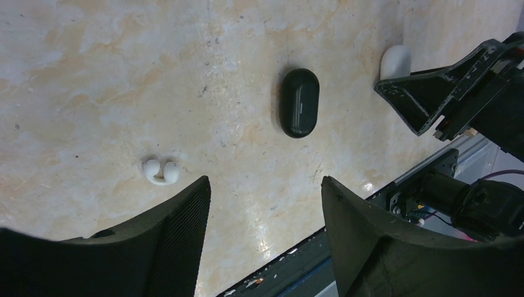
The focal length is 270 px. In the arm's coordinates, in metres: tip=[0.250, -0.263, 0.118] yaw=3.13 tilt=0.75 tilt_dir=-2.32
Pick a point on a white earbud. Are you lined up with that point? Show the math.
White earbud: at (151, 166)
Going straight down, the gripper lands at: (202, 137)
Error right in the picture ~ -0.045 m
Error up in the picture ~ -0.016 m
Picture right, in the arm's axes = (cos(yaw), sin(yaw)) = (cos(3.13), sin(3.13)) = (-1.000, 0.012)
Picture up, in the arm's axes = (-sin(yaw), cos(yaw)) = (-0.012, -1.000)
Move = error right * picture right + error up * picture up = -0.045 * (-1.000, 0.012) + (-0.016) * (-0.012, -1.000) = (0.045, 0.015) m
Target = tip + move = (0.250, -0.263) + (0.045, 0.015) = (0.295, -0.248) m
Distance to move = sqrt(0.045**2 + 0.015**2) = 0.047 m
Lined up (within 0.02 m)? 0.047 >= 0.02, so no
